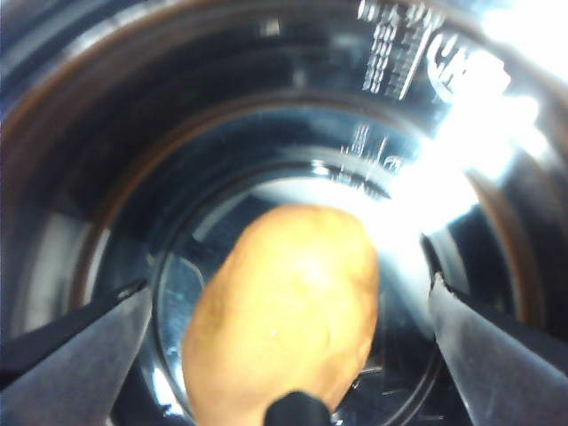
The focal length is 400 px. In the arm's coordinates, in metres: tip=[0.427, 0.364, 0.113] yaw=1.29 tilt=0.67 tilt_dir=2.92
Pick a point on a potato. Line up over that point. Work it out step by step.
Potato: at (284, 311)
Where the gripper would land: (290, 289)
Error right in the picture ≈ -0.002 m
Error up in the picture ≈ -0.009 m
Picture right, in the arm's axes = (cos(yaw), sin(yaw)) = (cos(1.29), sin(1.29)) = (0.277, 0.961)
Picture up, in the arm's axes = (-sin(yaw), cos(yaw)) = (-0.961, 0.277)
Move = error right × picture right + error up × picture up = -0.002 × (0.277, 0.961) + (-0.009) × (-0.961, 0.277) = (0.008, -0.004) m
Target = tip + move = (0.427, 0.364) + (0.008, -0.004) = (0.435, 0.360) m
Length of the move = √(0.008² + (-0.004)²) = 0.009 m
Lined up before moving (within 0.02 m)? 0.009 < 0.02, so yes
